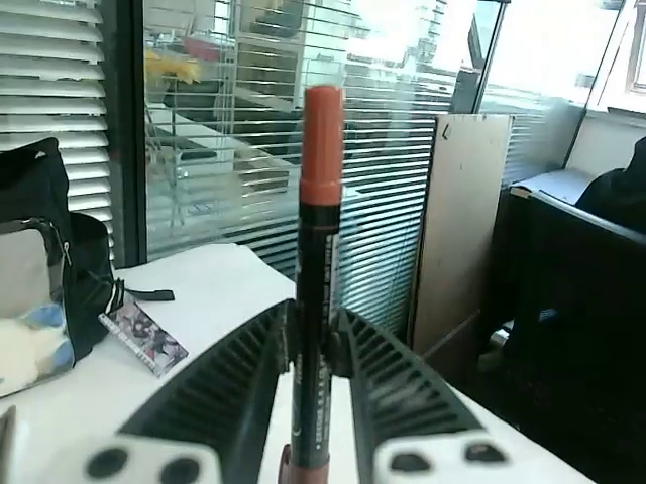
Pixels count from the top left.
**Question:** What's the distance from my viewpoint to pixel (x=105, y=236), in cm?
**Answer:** 51.9 cm.

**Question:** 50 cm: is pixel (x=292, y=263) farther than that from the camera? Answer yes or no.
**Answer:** Yes.

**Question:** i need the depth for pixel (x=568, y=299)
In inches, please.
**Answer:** 30.0 in.

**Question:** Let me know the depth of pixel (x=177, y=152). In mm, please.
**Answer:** 746 mm.

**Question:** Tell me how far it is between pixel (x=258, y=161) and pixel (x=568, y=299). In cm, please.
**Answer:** 60.4 cm.

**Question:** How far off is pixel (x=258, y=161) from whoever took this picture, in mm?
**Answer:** 880 mm.

